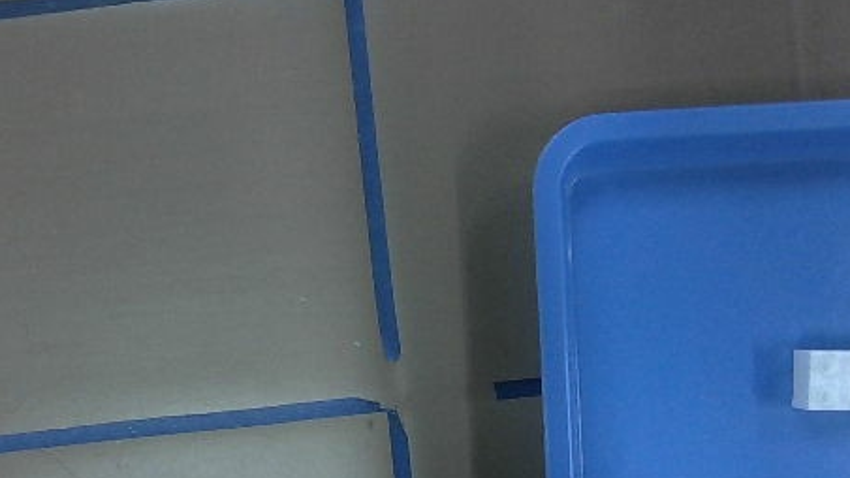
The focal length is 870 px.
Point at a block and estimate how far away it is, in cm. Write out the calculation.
Position in the image: (832, 379)
Edge pixels: (831, 350), (831, 409)
Span in pixels = 409 − 350 = 59 px
Real span ≈ 3.1 cm
Distance = focal length × real span ÷ span in pixels = 870 × 3.1 ÷ 59 = 45.7 cm
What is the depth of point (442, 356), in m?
0.49
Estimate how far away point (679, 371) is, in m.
0.49
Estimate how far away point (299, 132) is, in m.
0.49
